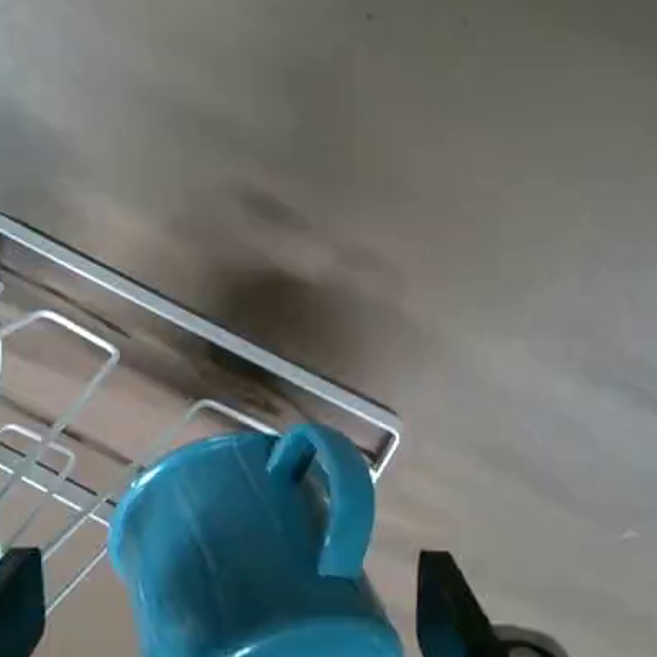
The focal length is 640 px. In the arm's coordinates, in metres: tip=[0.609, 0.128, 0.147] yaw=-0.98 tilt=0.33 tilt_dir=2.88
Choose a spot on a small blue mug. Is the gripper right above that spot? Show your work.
Small blue mug: pixel (268, 649)
Where the gripper would land: (240, 547)
Error right in the image ≈ 0.013 m
Error up in the image ≈ -0.011 m
Image right, in the arm's axes = (cos(yaw), sin(yaw)) = (cos(-0.98), sin(-0.98)) = (0.557, -0.830)
Image up, in the arm's axes = (-sin(yaw), cos(yaw)) = (0.830, 0.557)
Move = error right × image right + error up × image up = 0.013 × (0.557, -0.830) + (-0.011) × (0.830, 0.557) = (-0.002, -0.017) m
Goal = tip + move = (0.609, 0.128) + (-0.002, -0.017) = (0.607, 0.111) m
Distance to move = √((-0.002)² + (-0.017)²) = 0.017 m
Lined up (within 0.02 m)? 0.017 < 0.02, so yes
